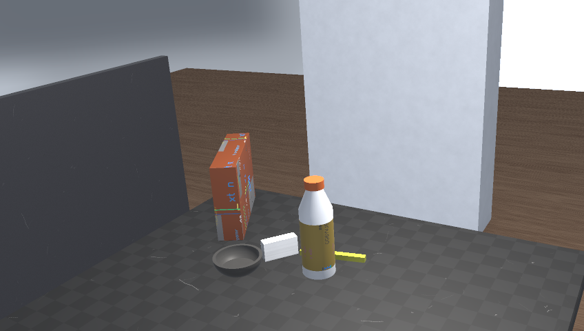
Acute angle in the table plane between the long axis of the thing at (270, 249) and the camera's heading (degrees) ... 70°
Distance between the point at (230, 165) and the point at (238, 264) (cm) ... 16.9cm
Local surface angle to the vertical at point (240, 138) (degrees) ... 90°
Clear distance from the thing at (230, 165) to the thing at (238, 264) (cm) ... 5.5cm
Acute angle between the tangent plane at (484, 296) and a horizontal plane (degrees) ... 0°
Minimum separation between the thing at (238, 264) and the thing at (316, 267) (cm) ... 6.5cm
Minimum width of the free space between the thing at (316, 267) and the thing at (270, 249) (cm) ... 4.0cm
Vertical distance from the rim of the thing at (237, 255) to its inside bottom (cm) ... 1.9cm
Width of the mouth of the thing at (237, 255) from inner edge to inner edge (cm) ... 7.1cm
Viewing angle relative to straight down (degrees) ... 70°
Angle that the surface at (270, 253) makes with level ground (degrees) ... 90°
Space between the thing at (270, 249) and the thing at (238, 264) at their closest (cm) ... 0.4cm
